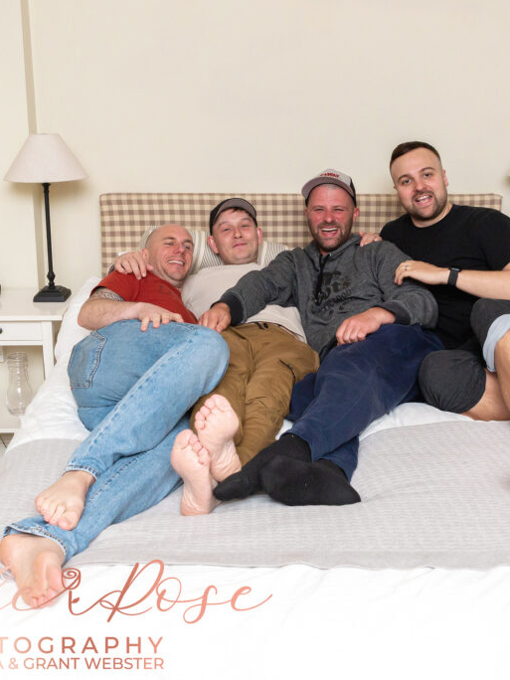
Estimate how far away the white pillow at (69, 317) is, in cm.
269.9
